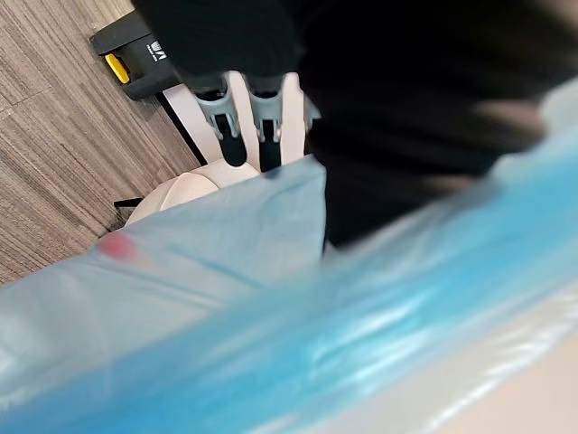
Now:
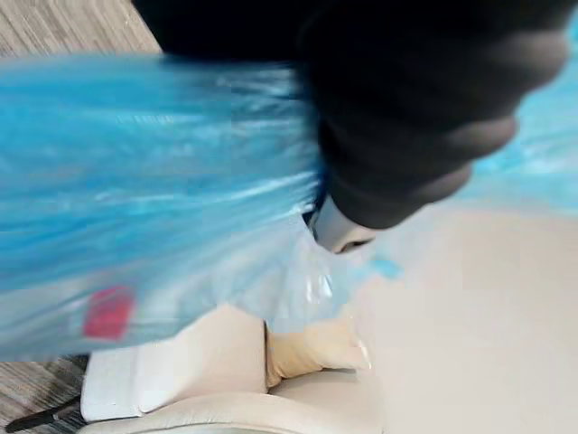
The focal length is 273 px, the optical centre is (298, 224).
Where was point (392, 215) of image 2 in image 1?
on the gripper
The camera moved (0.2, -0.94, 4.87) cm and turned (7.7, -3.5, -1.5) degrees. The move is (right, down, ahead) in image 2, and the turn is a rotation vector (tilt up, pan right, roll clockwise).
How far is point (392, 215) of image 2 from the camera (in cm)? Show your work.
In image 1: it moves with the camera, so can't triangulate
Depth by eye ≈ 7.4 cm
